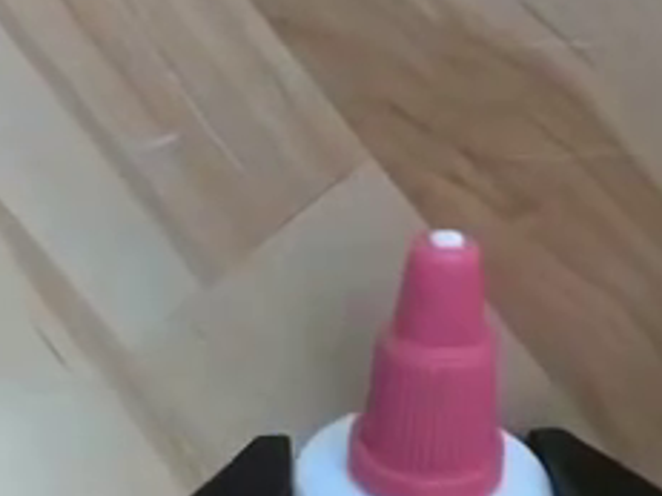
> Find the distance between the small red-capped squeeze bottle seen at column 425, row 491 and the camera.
roughly 9.1 cm
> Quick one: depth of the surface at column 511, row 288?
roughly 10.4 cm
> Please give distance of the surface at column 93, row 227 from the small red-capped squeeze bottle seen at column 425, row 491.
roughly 5.5 cm
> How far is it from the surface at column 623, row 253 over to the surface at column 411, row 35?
roughly 3.2 cm
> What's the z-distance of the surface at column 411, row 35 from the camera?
roughly 9.8 cm
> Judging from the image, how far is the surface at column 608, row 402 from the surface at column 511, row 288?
roughly 1.8 cm
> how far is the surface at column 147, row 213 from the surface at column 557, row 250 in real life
roughly 4.9 cm
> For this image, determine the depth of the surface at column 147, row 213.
roughly 11.6 cm
